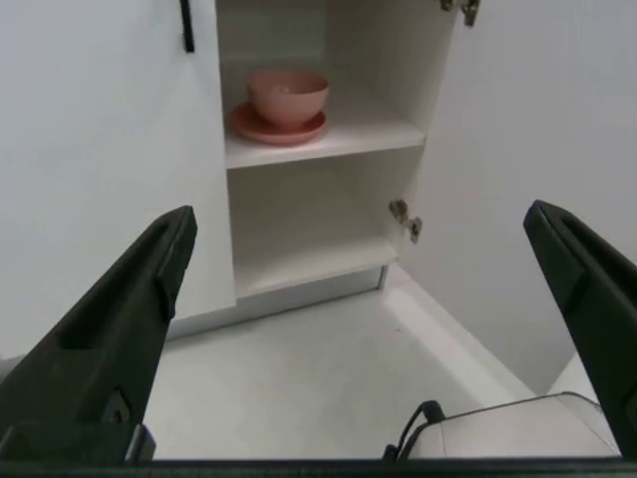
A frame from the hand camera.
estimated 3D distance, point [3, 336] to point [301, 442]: 506 mm.
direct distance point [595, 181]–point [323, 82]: 458 mm.
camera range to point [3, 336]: 681 mm.
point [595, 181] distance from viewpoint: 547 mm.
